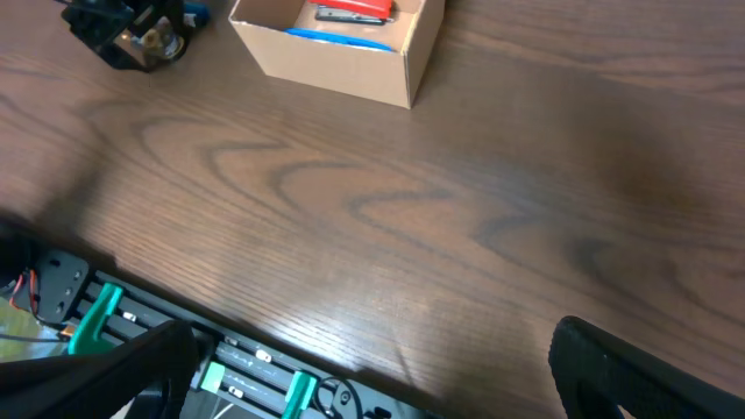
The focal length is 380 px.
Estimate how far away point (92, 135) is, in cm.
49.0
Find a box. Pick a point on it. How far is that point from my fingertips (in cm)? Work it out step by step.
Where the fingertips would meet: at (368, 346), depth ~ 9.5 cm
Box: at (368, 73), depth ~ 39.0 cm
Forward = object depth - fingertip depth = 39.0 - 9.5 = 29.5 cm
Right of the fingertips ~ -0.1 cm
Down from the fingertips ~ -17.3 cm
Distance = sqrt(forward**2 + right**2 + down**2) = sqrt(29.5**2 + (-0.1)**2 + (-17.3)**2) = 34.2 cm
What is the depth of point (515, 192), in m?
0.390
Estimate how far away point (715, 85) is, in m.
0.391
